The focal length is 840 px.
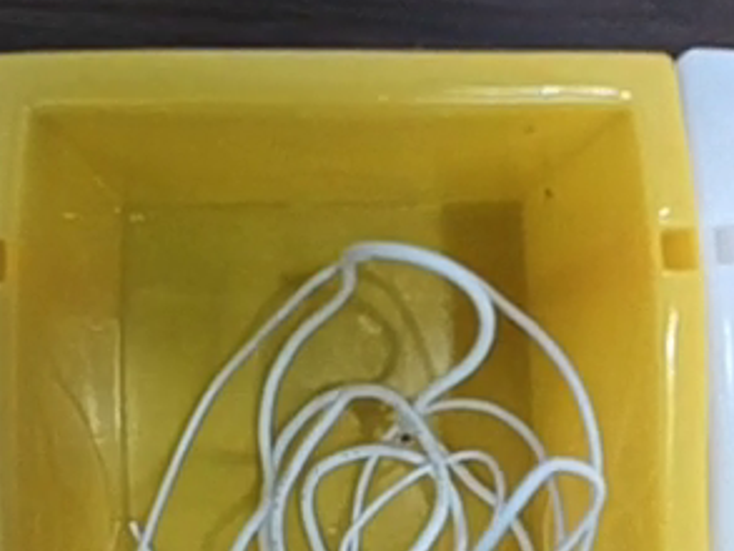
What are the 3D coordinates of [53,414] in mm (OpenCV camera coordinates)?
(-56, 25, 143)

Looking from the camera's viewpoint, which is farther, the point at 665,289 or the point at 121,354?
the point at 121,354

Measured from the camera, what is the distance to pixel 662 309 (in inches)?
5.14

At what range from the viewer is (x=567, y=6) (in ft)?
0.729

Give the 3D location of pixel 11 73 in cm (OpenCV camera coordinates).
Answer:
(-5.9, -3.3, 12.9)

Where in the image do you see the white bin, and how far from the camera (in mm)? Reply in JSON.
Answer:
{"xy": [725, 447], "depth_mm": 129}

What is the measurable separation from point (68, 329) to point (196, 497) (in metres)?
0.060

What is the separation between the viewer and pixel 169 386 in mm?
198

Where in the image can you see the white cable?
[377, 547]

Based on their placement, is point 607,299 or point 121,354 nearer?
point 607,299

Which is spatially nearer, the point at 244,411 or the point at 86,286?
the point at 86,286

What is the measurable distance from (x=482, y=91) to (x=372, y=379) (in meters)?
0.089

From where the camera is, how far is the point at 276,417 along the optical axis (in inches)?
7.84

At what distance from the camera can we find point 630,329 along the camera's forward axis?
0.141m

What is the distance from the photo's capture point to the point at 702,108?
0.136 meters

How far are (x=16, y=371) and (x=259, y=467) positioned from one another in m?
0.083

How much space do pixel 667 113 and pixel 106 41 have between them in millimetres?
146

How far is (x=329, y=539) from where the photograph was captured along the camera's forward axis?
19.5 centimetres

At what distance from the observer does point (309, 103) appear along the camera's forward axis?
133 mm
